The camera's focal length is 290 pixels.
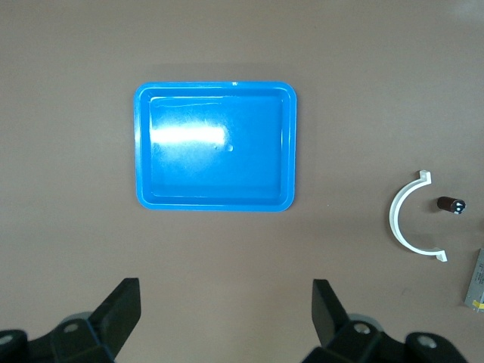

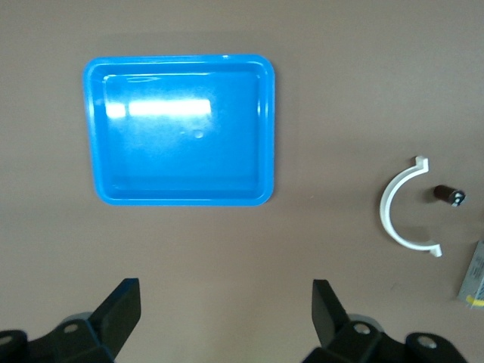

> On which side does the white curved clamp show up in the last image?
right
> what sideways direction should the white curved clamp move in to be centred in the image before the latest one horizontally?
left
